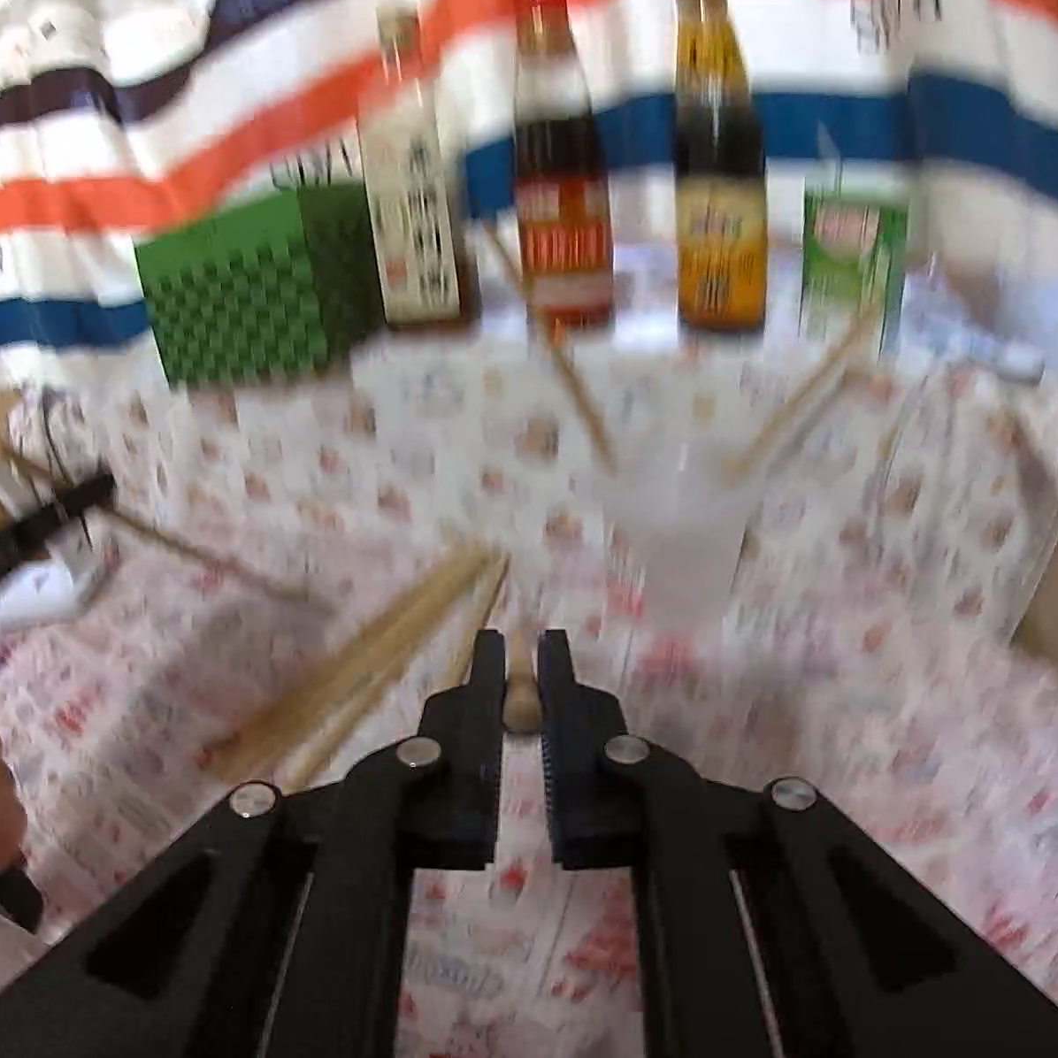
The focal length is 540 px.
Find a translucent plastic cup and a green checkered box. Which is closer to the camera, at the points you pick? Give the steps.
Translucent plastic cup: pixel (667, 501), depth: about 25.2 cm
Green checkered box: pixel (259, 289), depth: about 31.4 cm
Comparison: 25.2 < 31.4
Closer: translucent plastic cup
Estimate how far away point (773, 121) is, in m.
0.263
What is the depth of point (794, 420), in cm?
30.3
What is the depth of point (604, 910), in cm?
16.7
